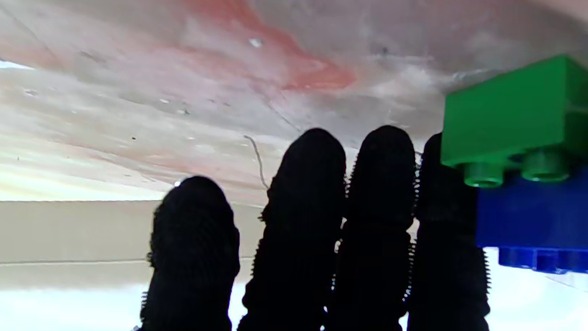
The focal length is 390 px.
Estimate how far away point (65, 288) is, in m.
0.366
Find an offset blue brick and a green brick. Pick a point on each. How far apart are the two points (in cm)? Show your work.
Offset blue brick: at (555, 231), depth ≈ 8.7 cm
Green brick: at (523, 128), depth ≈ 8.0 cm
Difference across the image ≈ 2.4 cm
Depth difference = 8.7 - 8.0 = 0.7 cm
Total distance = √(difference across the image² + depth difference²) = √(2.4² + 0.7²) = 2.5 cm
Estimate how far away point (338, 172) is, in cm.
10.5
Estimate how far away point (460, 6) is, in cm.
7.2
